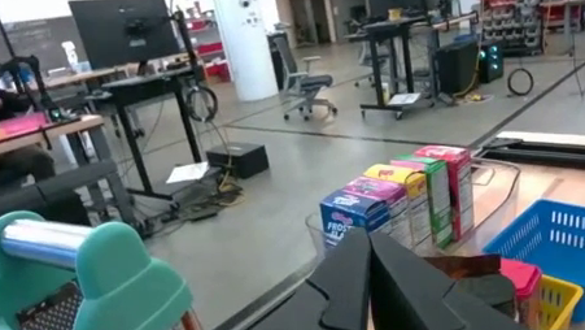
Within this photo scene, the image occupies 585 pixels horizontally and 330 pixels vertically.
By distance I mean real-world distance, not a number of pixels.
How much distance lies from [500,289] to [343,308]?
27.6 cm

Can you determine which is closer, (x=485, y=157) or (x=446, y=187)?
(x=446, y=187)

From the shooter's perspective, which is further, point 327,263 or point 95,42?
point 95,42

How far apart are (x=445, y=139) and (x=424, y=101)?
3.742 ft

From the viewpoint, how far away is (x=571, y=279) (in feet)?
1.392

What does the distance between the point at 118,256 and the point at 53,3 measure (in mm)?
4226

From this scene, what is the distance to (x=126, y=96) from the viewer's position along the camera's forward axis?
2.347 m

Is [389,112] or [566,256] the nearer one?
[566,256]

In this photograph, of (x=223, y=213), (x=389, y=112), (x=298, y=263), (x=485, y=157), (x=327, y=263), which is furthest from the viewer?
(x=389, y=112)

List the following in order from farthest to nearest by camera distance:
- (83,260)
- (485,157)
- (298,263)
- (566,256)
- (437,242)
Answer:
(298,263), (485,157), (437,242), (566,256), (83,260)

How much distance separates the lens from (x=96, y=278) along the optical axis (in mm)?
210

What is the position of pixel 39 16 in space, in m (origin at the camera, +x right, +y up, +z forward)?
(-2.082, 1.227, 3.672)

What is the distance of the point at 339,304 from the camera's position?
6.6cm

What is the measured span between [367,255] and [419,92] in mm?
4168

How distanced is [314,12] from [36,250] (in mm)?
5038

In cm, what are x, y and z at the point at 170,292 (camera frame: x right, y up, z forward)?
(-6.9, -7.3, 24.3)

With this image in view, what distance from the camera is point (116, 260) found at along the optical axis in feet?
0.710

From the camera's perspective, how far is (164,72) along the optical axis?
2.450 m

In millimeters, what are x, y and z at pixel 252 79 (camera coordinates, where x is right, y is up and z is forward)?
(-424, 918, 4633)

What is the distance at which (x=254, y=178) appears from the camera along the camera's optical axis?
3.226 meters

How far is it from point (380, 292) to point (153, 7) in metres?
2.374

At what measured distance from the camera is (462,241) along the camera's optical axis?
0.556 metres

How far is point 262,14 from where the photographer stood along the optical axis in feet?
14.769
